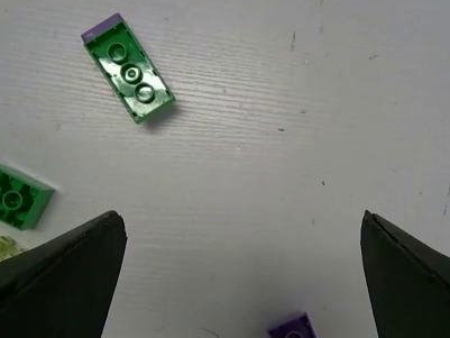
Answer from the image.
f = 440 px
To protect a centred gripper from the green plastic brick at pixel [137, 82], on which side should a bumper pad go, right or left?
left
Counting pixel columns from the left edge, does the green plastic brick at pixel [137, 82] come before the middle column?
yes
